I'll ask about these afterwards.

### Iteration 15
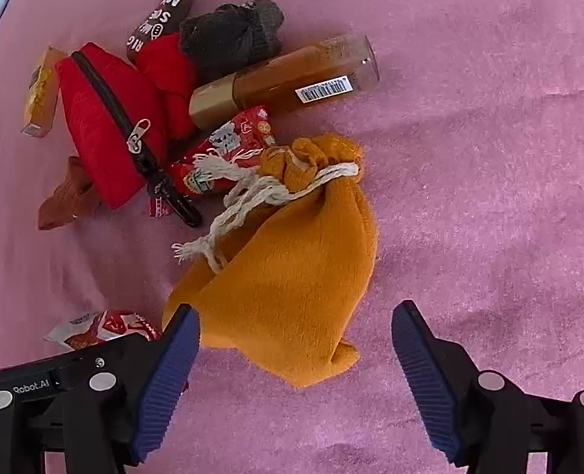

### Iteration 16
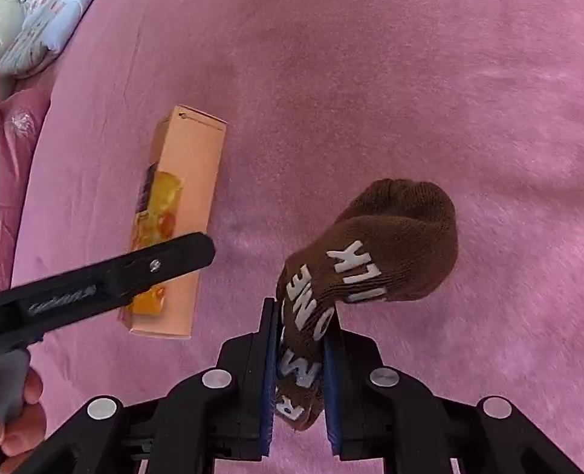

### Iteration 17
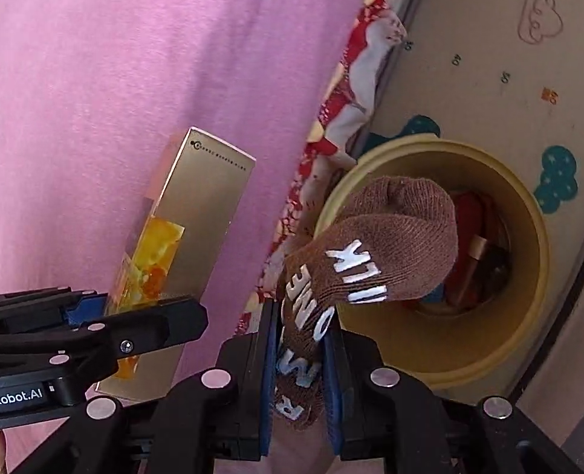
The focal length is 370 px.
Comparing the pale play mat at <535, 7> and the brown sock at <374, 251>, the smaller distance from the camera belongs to the brown sock.
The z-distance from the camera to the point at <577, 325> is 17 inches.
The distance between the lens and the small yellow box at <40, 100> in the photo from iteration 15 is 14 inches.
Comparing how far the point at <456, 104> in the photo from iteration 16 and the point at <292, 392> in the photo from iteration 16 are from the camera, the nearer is the point at <292, 392> in the photo from iteration 16.
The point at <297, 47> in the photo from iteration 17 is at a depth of 13 inches.
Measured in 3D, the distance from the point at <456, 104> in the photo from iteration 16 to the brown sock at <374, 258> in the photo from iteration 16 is 4 inches.
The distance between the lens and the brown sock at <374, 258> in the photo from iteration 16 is 4 inches.
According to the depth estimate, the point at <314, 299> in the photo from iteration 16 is 4 inches from the camera.
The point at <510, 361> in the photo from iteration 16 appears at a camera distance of 5 inches.
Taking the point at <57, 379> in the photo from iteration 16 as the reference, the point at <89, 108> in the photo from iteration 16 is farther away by 3 inches.
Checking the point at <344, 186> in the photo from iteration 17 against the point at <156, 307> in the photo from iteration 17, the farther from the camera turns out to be the point at <344, 186> in the photo from iteration 17.
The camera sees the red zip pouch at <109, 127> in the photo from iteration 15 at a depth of 8 inches.
